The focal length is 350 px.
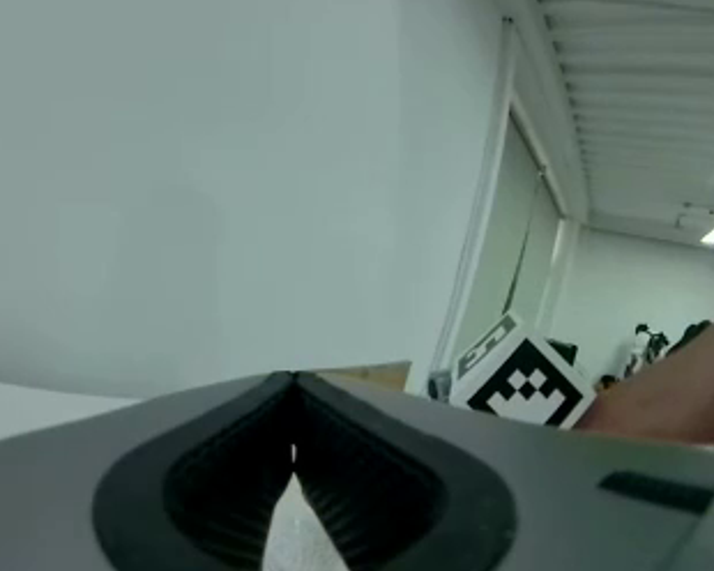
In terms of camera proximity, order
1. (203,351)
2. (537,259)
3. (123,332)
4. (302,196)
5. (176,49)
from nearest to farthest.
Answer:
(176,49), (123,332), (203,351), (302,196), (537,259)

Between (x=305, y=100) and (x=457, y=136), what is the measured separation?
79.9 centimetres

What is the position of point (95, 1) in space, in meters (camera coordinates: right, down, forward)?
(-0.372, -0.400, 0.303)

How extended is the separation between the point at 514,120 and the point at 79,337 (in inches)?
106.67

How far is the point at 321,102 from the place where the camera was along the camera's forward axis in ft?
2.267

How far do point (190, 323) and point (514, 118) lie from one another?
2.506m

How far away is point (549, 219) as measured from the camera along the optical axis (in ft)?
12.707

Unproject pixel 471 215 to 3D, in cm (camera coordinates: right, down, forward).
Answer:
(51.6, -30.0, 153.1)

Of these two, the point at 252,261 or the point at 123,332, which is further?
the point at 252,261

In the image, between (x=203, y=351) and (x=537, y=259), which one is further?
(x=537, y=259)

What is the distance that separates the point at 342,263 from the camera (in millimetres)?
905

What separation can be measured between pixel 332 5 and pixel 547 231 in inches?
156.10

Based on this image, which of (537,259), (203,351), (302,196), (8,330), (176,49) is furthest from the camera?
(537,259)

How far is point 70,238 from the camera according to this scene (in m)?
0.406

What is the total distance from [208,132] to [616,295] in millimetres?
5675

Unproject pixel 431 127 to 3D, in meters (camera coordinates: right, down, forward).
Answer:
(0.264, -0.515, 1.083)

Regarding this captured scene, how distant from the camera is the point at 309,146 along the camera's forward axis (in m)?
0.705

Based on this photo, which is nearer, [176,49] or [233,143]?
[176,49]

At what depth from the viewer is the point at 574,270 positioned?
478.7cm

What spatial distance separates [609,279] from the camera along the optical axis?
4633 mm

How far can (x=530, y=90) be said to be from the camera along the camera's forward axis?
1.984 m

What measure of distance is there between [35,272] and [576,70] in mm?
2917

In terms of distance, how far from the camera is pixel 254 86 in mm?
555
